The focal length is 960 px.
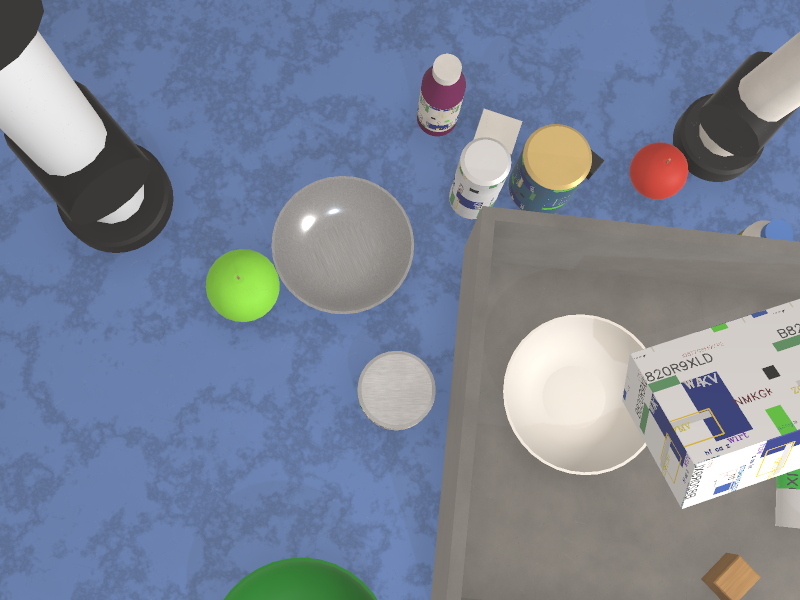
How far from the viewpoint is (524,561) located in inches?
41.22

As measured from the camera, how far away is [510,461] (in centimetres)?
106.7

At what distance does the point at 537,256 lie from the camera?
1065mm

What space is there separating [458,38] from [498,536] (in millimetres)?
585

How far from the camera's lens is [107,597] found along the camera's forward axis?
40.36 inches

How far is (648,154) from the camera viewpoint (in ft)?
3.567

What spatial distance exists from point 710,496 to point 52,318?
0.722m

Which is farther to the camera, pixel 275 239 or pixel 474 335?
pixel 275 239

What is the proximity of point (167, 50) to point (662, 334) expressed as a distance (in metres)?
0.667

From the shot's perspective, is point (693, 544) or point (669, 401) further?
point (693, 544)

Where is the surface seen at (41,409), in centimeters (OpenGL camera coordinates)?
(-39.4, -12.0, -105.9)

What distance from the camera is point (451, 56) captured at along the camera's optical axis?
100.8 cm

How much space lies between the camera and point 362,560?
104.3cm

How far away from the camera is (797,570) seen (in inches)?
41.62

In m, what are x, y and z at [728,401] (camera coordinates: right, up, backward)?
(0.302, -0.093, -0.888)

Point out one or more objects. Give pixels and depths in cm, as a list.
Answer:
- block [730, 577]: 101.3 cm

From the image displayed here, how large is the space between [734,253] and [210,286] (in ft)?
1.783

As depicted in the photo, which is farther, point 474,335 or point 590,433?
point 590,433
